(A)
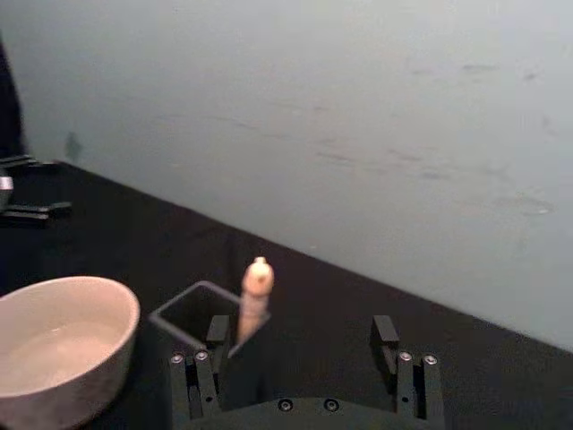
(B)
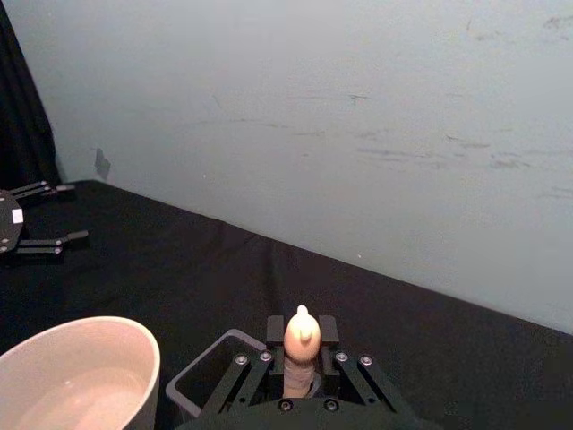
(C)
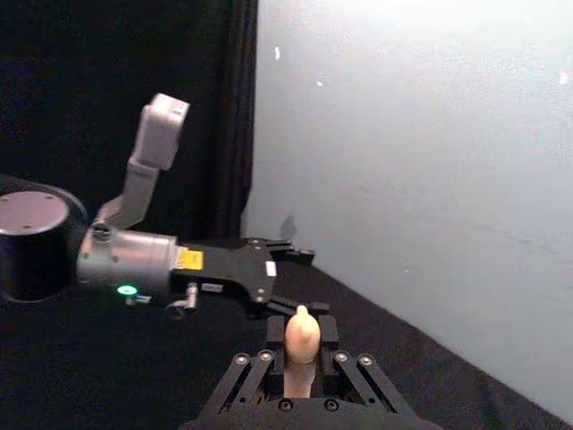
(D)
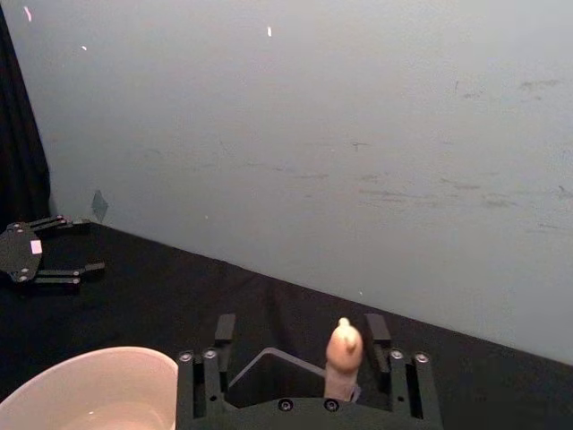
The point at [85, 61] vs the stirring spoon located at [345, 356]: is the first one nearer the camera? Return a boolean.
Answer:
False
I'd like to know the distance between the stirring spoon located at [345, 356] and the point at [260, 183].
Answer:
40.3 cm
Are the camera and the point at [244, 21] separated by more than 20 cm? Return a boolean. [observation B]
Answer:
True
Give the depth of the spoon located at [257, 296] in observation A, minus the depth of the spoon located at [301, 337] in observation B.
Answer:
7.3 cm
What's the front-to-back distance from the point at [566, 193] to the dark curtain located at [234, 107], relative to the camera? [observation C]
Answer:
53.2 cm
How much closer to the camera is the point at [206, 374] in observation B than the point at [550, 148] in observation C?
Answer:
19.2 cm
